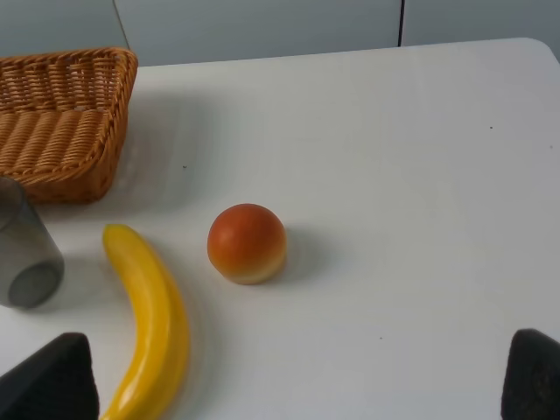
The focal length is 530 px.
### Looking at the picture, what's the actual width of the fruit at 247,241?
6.4 centimeters.

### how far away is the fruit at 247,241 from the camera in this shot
41.3 centimeters.

